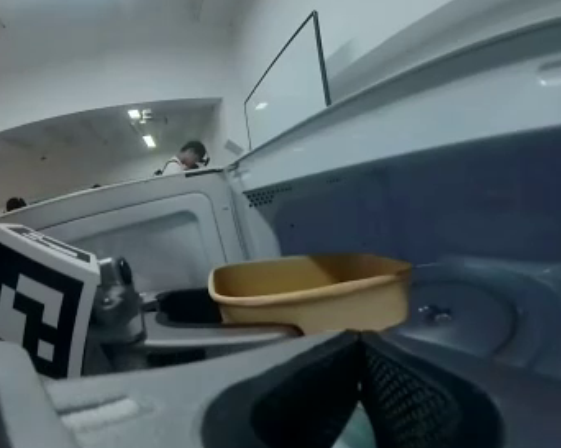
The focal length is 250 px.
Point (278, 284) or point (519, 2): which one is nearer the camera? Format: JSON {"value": "point (278, 284)"}
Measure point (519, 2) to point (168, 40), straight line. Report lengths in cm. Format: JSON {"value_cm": 316.7}
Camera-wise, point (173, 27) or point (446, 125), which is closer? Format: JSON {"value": "point (446, 125)"}
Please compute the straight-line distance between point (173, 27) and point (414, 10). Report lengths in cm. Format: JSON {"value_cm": 288.7}
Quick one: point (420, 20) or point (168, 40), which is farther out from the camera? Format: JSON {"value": "point (168, 40)"}
